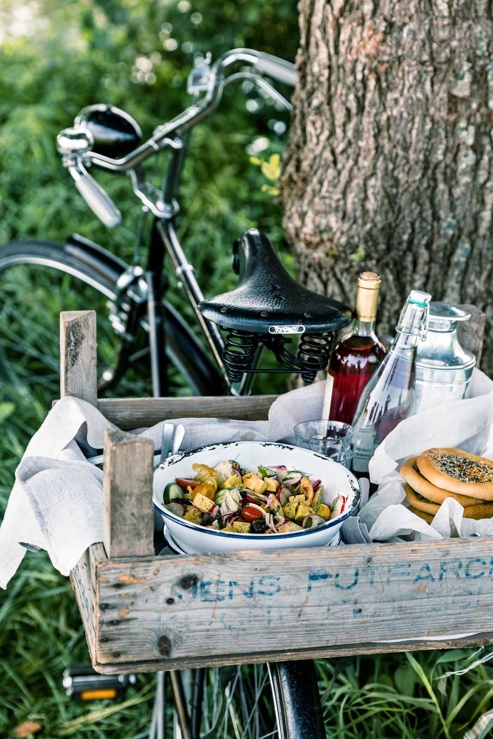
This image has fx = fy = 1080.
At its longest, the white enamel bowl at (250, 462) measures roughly 0.3m.
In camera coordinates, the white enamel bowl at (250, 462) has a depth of 1.5m.
